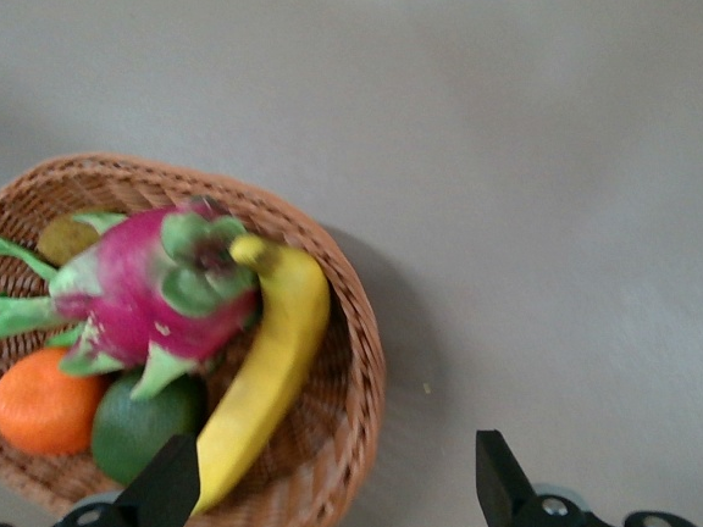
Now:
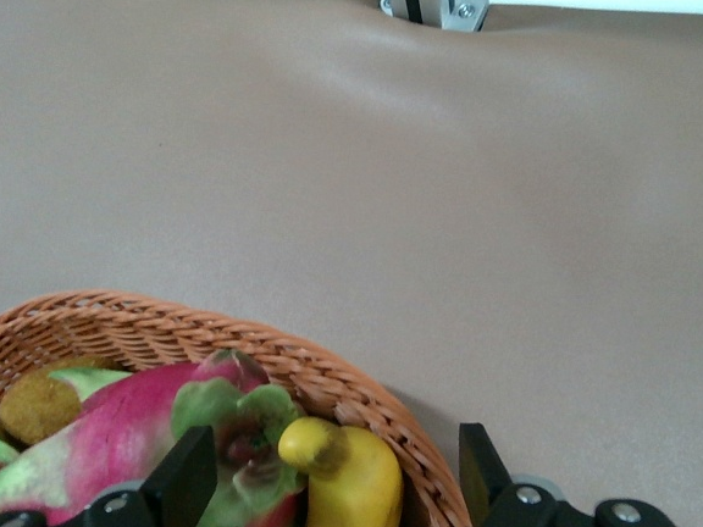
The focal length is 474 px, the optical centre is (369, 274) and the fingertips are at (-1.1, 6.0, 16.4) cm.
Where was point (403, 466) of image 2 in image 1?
[326, 274]
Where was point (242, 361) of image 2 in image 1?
[211, 203]
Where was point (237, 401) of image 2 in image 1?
[206, 228]
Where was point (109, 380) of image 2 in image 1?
[116, 221]
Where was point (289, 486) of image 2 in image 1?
[246, 283]
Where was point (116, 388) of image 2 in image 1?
[122, 225]
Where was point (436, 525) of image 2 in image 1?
[346, 309]
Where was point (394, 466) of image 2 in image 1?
[318, 272]
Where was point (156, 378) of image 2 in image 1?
[149, 217]
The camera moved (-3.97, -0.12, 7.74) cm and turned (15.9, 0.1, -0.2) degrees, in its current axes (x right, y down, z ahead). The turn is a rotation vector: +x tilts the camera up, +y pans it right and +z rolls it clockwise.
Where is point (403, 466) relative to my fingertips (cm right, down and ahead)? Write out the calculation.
In image 1: (326, 274)
Lens distortion: small
With the camera's turn undone = (326, 274) rotated by (-15.9, -0.1, 0.2) degrees = (323, 409)
Disparity in x = 323 - 403 = -80 px
Pixels from centre = 323 - 369 = -46 px
Depth = (focal length · move right - pixels from centre · move ahead) / disparity = (474 · (-3.97) - (-46) · 7.74) / (-80) = (-1881.78 - (-356.04)) / (-80) = -1525.74 / (-80) = 19.1 cm
Right of the camera = (x - centre x) · depth / focal length = (403 - 369) · 19.1 / 474 = 1.4 cm
Down from the camera = (y - centre y) · depth / focal length = (466 - 274) · 19.1 / 474 = 7.7 cm
Offset = (right, down, depth) - fingertips = (1.4, 7.7, 19.1) - (-1.1, 6.0, 16.4) = (2.5, 1.7, 2.7) cm
Between the fingers? no
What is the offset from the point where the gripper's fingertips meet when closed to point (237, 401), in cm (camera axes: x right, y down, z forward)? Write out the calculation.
In image 1: (206, 228)
Lens distortion: small
With the camera's turn undone = (206, 228) rotated by (-15.9, -0.1, 0.2) degrees = (203, 360)
Disparity in y = 360 - 401 = -41 px
Pixels from centre = 360 - 274 = 86 px
Depth = (focal length · move down - pixels from centre · move ahead) / disparity = (474 · (-0.12) - 86 · 7.74) / (-41) = (-56.88 - 665.64) / (-41) = -722.52 / (-41) = 17.6 cm
Right of the camera = (x - centre x) · depth / focal length = (237 - 369) · 17.6 / 474 = -4.9 cm
Down from the camera = (y - centre y) · depth / focal length = (401 - 274) · 17.6 / 474 = 4.7 cm
Offset = (right, down, depth) - fingertips = (-4.9, 4.7, 17.6) - (-1.1, 6.0, 16.4) = (-3.8, -1.3, 1.2) cm
Between the fingers? maybe
